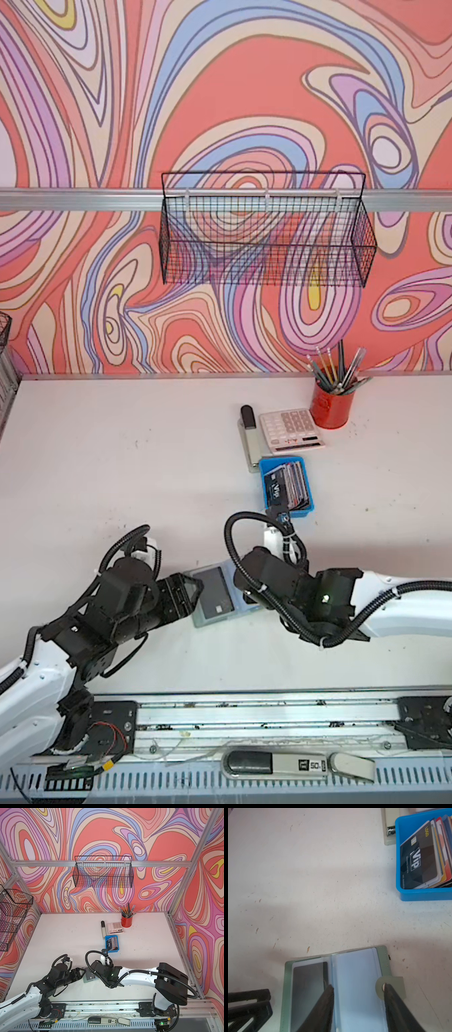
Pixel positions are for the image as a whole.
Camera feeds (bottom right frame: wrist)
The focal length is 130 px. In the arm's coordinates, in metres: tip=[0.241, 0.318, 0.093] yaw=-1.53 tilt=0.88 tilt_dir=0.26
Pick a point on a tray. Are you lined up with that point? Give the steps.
Tray: at (437, 895)
Where the gripper would land if it went straight down: (370, 984)
Offset right in the image ~ 0.093 m
Offset up in the image ~ 0.098 m
Image right, in the arm's axes = (cos(yaw), sin(yaw)) = (cos(-1.53), sin(-1.53)) = (0.041, -0.999)
Image up, in the arm's axes = (-sin(yaw), cos(yaw)) = (0.999, 0.041)
Move = offset right * image right + offset up * image up = 0.093 * (0.041, -0.999) + 0.098 * (0.999, 0.041) = (0.102, -0.089) m
New position = tip + move = (0.241, 0.318) + (0.102, -0.089) = (0.343, 0.229) m
Length of the move = sqrt(0.102**2 + (-0.089)**2) = 0.135 m
Lined up (within 0.02 m)? 0.135 >= 0.02, so no
